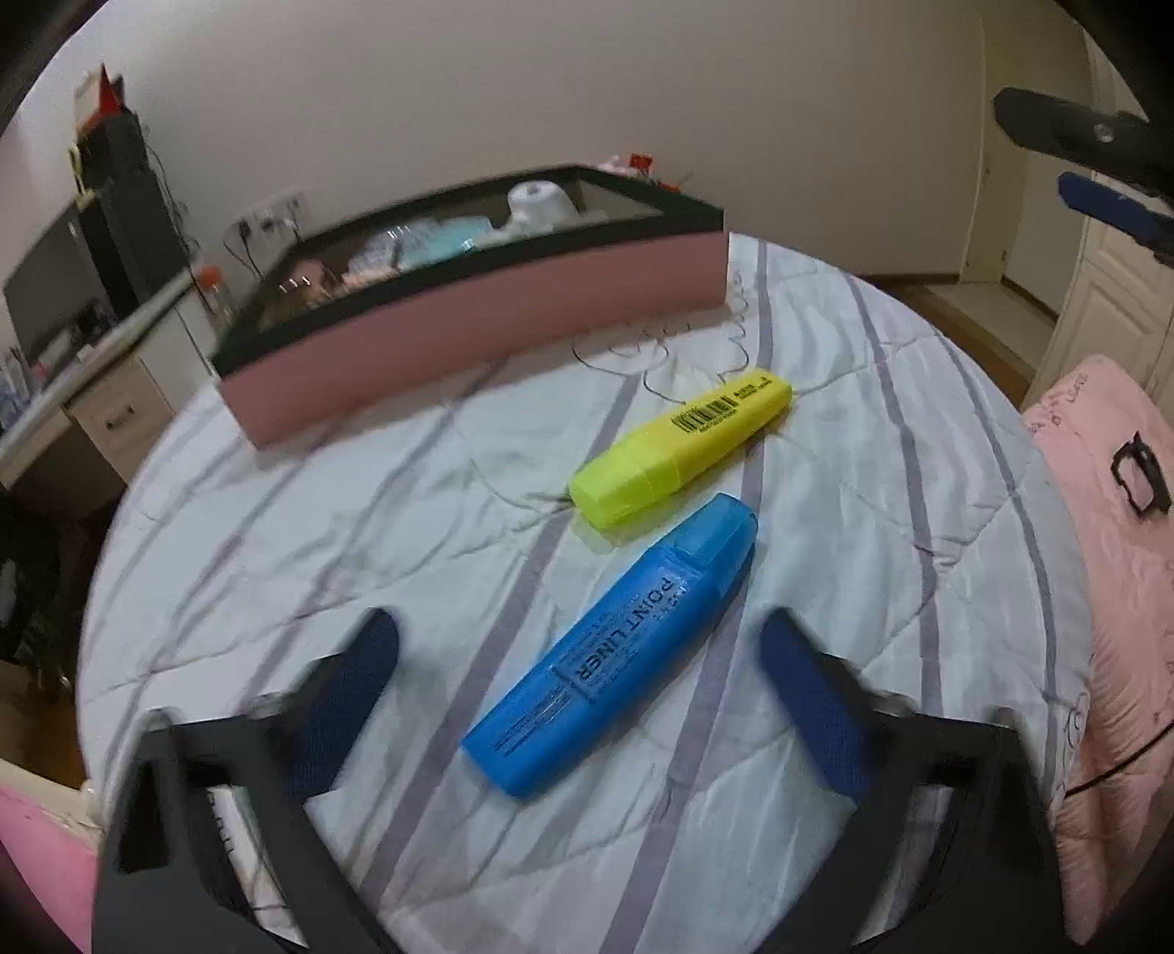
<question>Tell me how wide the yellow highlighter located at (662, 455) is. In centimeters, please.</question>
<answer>2.4 cm wide.</answer>
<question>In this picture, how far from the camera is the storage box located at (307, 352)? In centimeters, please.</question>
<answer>It's 17.8 cm away.</answer>
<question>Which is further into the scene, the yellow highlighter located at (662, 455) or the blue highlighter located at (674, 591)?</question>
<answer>The more distant is the yellow highlighter.</answer>
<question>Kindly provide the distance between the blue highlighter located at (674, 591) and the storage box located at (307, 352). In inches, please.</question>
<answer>approx 7.3 in</answer>
